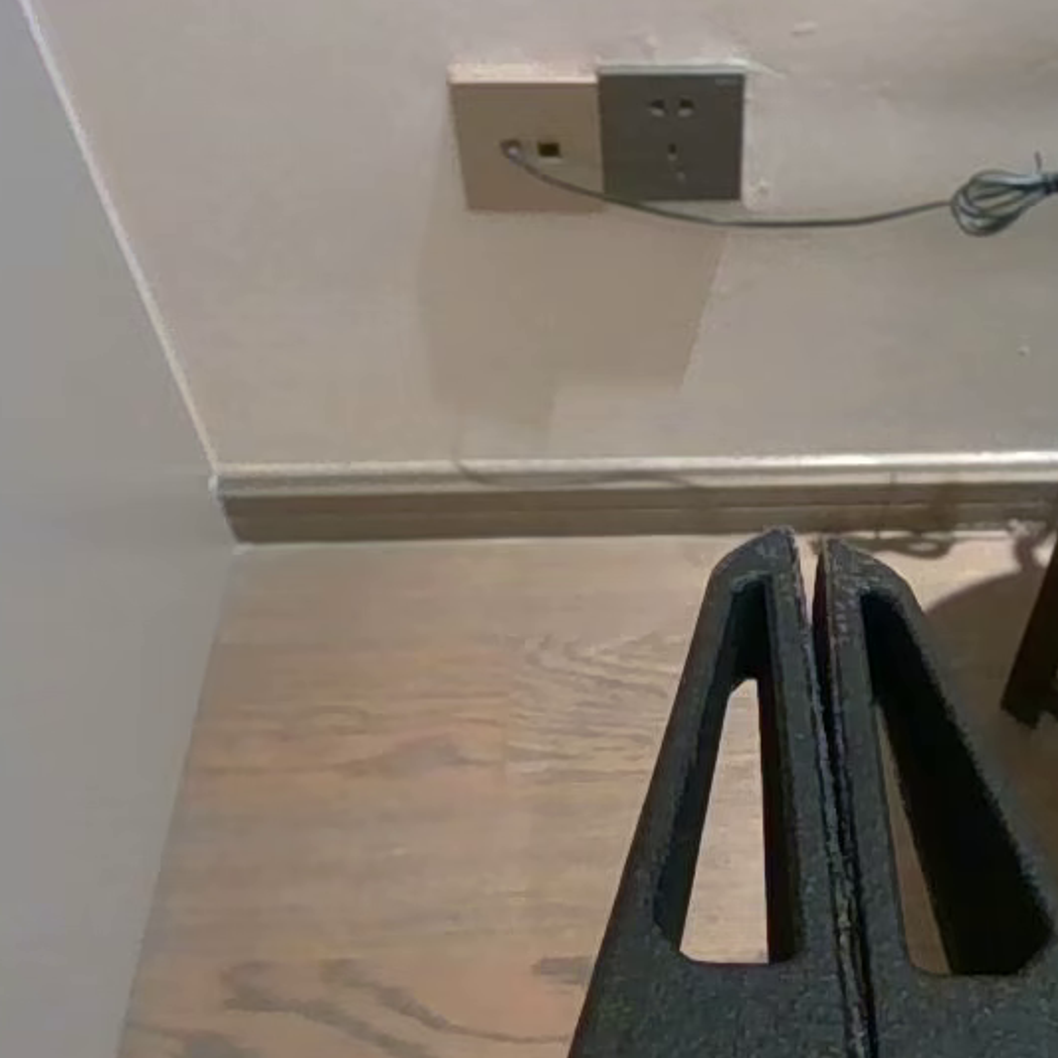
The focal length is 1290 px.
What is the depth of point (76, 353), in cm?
76.1
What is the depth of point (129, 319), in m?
0.840
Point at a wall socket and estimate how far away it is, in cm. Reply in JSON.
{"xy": [633, 129], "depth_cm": 76.8}
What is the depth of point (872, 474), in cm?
103.2
